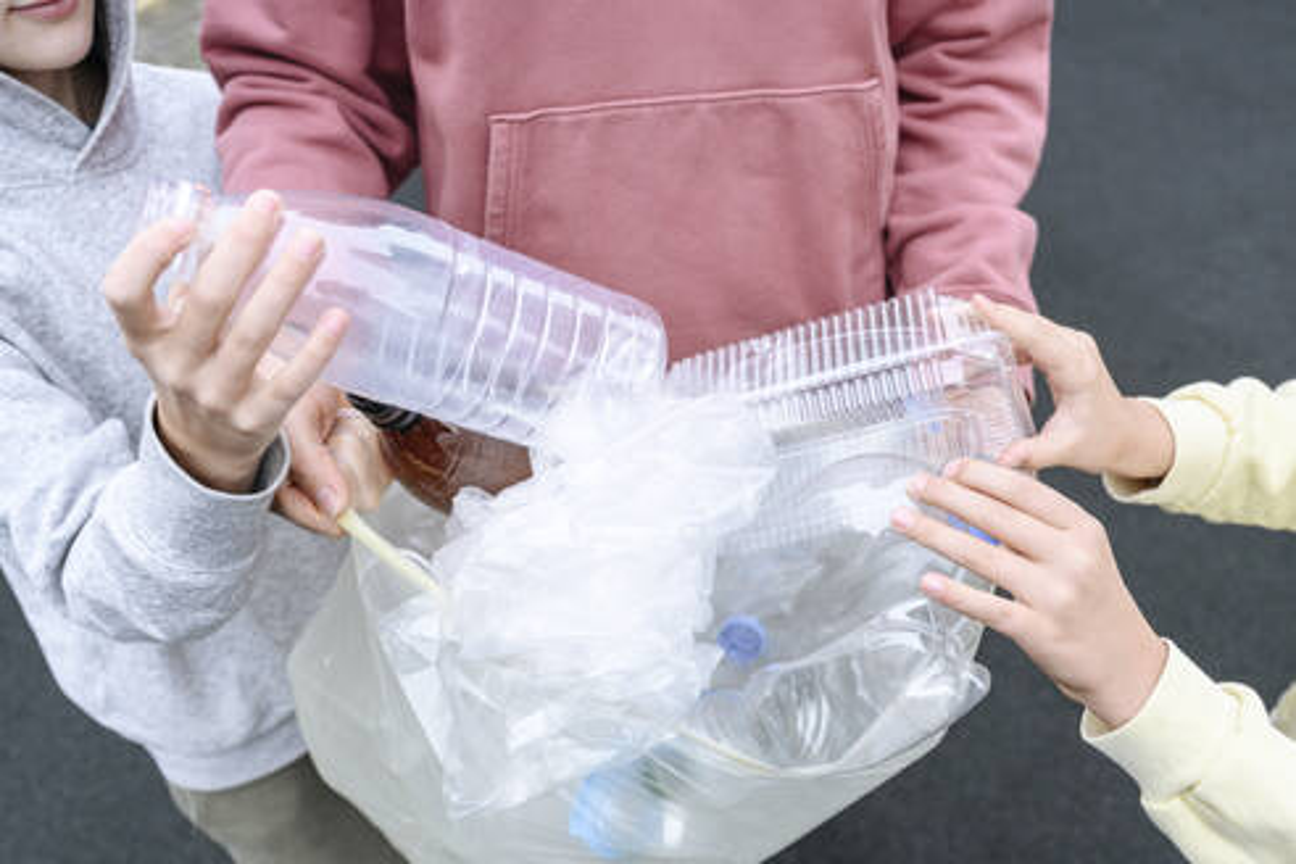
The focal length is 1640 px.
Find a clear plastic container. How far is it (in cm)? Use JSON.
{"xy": [443, 314], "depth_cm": 93.0}
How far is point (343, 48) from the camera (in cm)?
100.3
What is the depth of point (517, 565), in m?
0.831
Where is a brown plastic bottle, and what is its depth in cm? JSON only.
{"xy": [443, 454], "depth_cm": 94.0}
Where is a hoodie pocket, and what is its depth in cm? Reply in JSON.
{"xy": [702, 201], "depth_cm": 101.8}
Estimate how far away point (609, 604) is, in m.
0.826
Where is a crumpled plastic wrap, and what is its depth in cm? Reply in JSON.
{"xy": [580, 596], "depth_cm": 82.9}
